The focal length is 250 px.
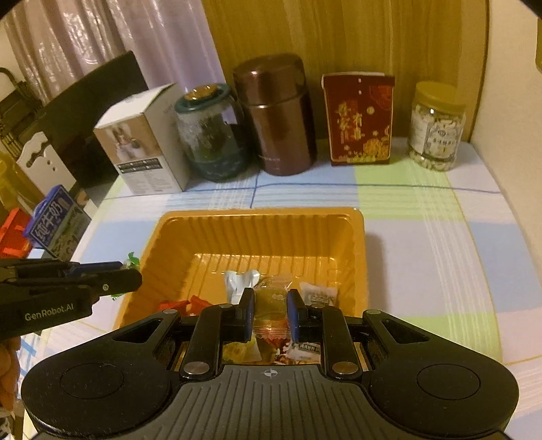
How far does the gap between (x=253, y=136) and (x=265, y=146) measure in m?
0.031

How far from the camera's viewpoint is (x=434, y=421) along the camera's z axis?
3.4cm

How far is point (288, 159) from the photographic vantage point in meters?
0.408

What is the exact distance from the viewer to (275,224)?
0.305 m

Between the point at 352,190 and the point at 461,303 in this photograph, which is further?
the point at 352,190

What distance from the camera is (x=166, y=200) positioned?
0.459 m

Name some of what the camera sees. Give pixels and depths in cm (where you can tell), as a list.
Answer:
- clear-wrapped amber candy (271, 301)
- tray (261, 217): 30.3 cm

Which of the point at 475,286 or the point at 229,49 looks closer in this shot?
the point at 475,286

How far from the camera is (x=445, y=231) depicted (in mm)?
303

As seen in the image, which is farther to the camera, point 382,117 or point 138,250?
point 138,250

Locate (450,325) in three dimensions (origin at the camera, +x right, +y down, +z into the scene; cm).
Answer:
(20.8, 10.7, 22.7)

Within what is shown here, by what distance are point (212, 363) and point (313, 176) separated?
39.3 cm

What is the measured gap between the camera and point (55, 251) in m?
0.631

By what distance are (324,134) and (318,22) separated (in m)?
0.228

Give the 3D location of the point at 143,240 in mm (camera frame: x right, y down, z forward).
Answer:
(-227, 10, 407)

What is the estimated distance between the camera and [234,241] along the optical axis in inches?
13.33

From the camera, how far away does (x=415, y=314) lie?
24.9cm

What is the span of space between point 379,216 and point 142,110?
0.400m
